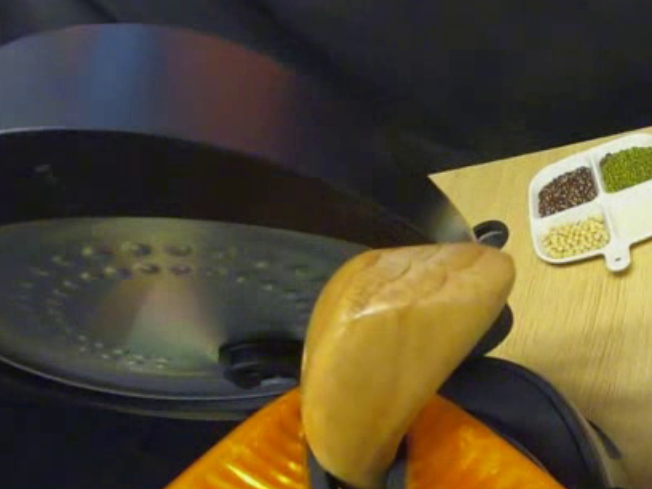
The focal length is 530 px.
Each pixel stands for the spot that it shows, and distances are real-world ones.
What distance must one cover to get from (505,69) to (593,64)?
0.109 m

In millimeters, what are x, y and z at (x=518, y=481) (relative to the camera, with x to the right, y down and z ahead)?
(38, 58, 92)

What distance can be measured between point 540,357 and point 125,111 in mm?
419

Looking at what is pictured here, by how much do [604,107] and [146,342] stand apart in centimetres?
57.7

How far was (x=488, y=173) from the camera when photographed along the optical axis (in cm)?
65.5

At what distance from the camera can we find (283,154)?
0.084 meters

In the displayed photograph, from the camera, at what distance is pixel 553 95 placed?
55.4 centimetres

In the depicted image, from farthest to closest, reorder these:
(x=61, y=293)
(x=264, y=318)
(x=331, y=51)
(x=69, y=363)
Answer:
(x=331, y=51) > (x=69, y=363) > (x=264, y=318) > (x=61, y=293)

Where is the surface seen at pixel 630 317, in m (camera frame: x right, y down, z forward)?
(0.249, 0.081, 0.373)

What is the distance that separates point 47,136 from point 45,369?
0.190 metres

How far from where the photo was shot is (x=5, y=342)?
187 millimetres

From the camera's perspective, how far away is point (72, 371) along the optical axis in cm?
22.1

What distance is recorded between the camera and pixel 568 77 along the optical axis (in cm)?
52.5

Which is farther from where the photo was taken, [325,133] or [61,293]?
[61,293]

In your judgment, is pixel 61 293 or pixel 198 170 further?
pixel 61 293

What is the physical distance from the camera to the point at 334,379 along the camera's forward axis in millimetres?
91

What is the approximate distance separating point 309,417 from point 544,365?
361mm

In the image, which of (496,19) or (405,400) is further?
(496,19)

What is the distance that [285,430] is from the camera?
11.7cm

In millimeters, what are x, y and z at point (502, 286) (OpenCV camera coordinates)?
(30, 9, 86)

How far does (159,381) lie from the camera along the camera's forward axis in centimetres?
24.1

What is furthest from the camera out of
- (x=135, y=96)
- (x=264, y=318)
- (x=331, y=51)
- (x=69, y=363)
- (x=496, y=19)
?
(x=331, y=51)

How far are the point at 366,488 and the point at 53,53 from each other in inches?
4.71
